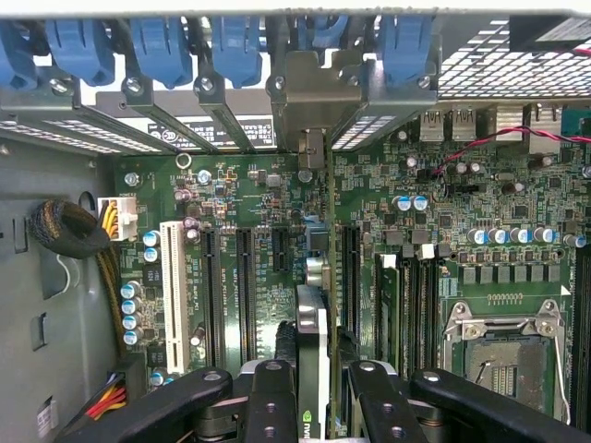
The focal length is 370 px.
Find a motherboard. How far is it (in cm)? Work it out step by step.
Location: (456, 262)
Opposite edges: (121, 257), (574, 282)
Size in the image = √((574 − 121)² + (282 − 257)²) = 454 px
True size ≈ 27.3 cm
Depth = focal length × true size ÷ size in the image = 370 × 27.3 ÷ 454 = 22.2 cm
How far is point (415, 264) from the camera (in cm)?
21.3
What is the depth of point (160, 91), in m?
0.101
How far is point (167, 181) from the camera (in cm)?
20.9
